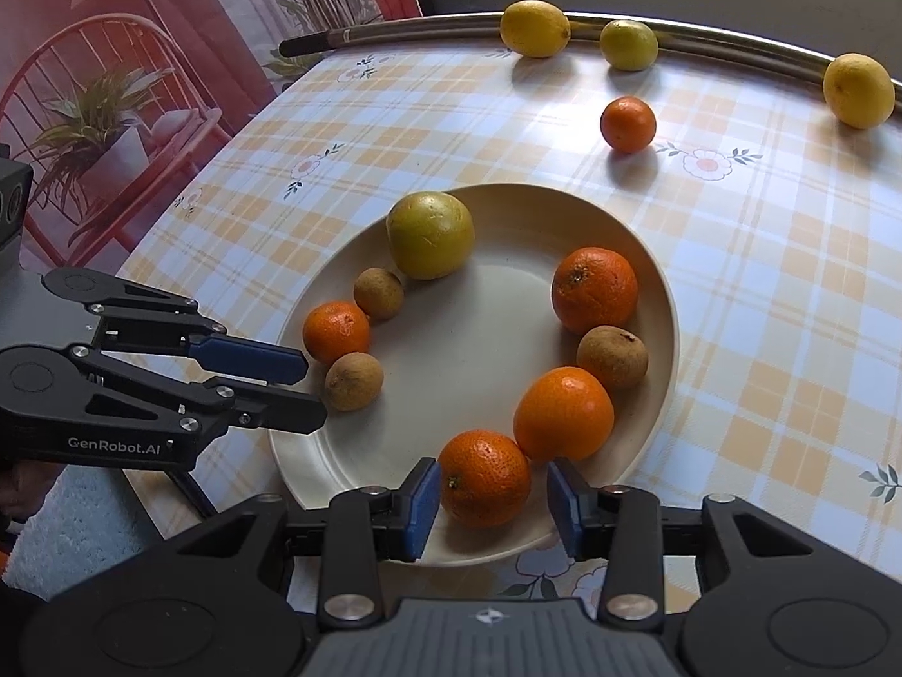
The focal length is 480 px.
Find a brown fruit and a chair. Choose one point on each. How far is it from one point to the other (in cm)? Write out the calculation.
Brown fruit: pixel (353, 381), depth ≈ 21.7 cm
Chair: pixel (138, 187), depth ≈ 66.6 cm
Difference in the image plane ≈ 65.2 cm
Depth difference = 66.6 - 21.7 = 44.9 cm
Distance = sqrt(difference in the image plane^2 + depth difference^2) = sqrt(65.2^2 + 44.9^2) = 79.2 cm
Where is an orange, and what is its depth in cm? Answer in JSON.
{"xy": [485, 478], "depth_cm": 14.3}
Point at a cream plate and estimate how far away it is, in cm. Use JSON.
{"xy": [468, 376], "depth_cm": 22.7}
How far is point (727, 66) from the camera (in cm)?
31.0
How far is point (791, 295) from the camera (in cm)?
20.3
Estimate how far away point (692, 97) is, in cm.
29.7
